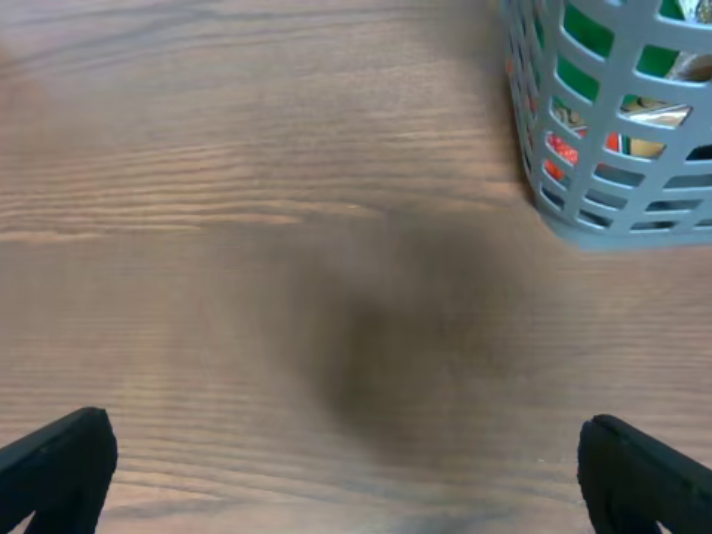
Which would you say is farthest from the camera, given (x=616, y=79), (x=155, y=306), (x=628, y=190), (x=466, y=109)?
(x=466, y=109)

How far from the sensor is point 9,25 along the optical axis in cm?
52.2

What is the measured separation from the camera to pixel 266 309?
323mm

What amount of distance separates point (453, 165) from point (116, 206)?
0.876 feet

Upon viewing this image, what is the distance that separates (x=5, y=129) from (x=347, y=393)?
1.372 feet

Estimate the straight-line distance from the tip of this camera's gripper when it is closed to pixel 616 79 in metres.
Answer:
0.156

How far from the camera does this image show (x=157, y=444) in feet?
0.968

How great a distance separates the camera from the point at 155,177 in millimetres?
390

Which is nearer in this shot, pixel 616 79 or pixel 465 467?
pixel 616 79

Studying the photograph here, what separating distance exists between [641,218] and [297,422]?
0.222 m

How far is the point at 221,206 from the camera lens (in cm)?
36.7

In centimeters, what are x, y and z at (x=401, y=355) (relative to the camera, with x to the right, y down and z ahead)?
(2.8, 5.4, 29.6)

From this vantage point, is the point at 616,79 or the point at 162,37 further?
the point at 162,37

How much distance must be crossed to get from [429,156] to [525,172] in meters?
0.069

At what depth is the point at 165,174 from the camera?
39.0 cm

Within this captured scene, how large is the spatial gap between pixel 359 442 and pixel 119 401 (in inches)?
6.35

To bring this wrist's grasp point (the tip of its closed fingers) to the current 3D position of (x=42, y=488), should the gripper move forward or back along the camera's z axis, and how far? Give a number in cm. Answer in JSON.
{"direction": "back", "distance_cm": 2.0}

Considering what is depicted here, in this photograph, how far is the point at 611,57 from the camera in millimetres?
163

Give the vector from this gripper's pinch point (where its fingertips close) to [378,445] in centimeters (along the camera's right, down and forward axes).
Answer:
(1.6, 6.9, 18.0)

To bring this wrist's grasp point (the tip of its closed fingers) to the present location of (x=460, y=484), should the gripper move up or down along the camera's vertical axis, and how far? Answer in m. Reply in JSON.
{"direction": "down", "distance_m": 0.084}

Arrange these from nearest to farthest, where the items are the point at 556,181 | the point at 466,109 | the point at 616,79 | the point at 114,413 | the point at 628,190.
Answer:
the point at 616,79
the point at 628,190
the point at 556,181
the point at 114,413
the point at 466,109

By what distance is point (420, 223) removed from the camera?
0.334 meters

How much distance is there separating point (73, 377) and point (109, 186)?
0.160 meters

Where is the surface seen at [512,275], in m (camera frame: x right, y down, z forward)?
(0.099, 0.005, 0.307)

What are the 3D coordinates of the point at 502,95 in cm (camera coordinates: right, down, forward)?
(11.2, -13.1, 37.1)

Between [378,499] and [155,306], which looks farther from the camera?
[155,306]

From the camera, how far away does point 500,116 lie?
0.362 meters
